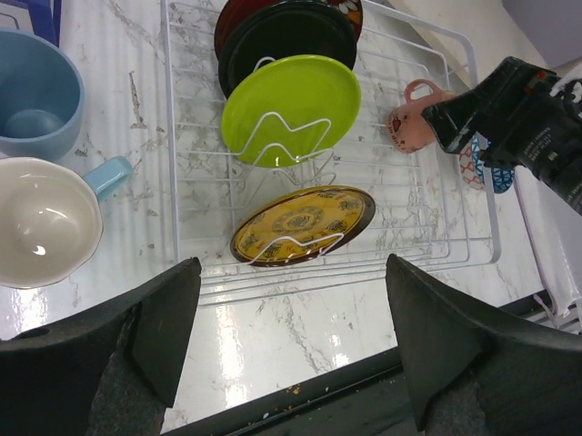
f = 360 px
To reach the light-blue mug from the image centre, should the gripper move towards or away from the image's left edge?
Towards
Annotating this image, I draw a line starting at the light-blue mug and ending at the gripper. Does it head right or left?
Right
